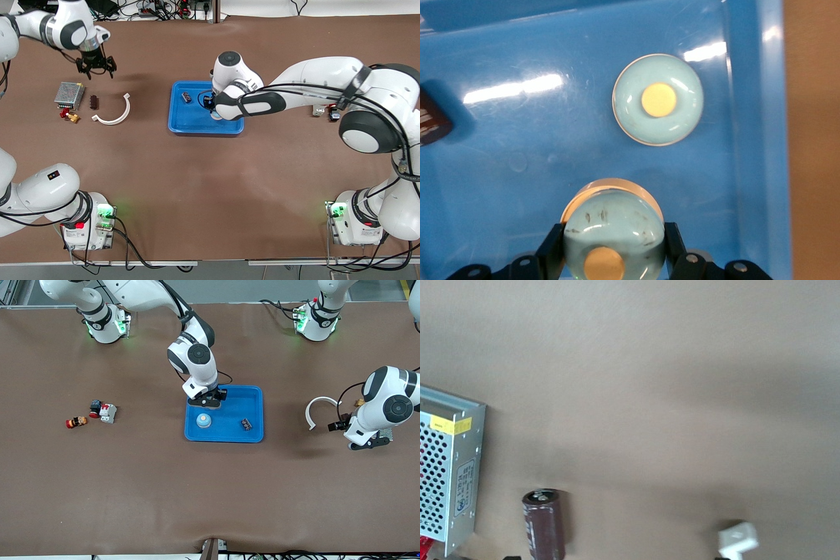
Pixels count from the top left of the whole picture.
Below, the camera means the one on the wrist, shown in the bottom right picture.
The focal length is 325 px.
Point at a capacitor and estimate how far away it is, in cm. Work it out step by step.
Pixel: (544, 528)
Edges: (527, 529), (563, 526)
Span in pixels = sqrt((563 - 527)^2 + (529 - 526)^2) = 36 px
Real span: about 3.0 cm
Depth = focal length * real span / span in pixels = 325 * 3.0 / 36 = 27.1 cm
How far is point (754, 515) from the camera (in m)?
0.260
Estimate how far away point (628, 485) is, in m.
0.268
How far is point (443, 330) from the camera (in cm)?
24.9
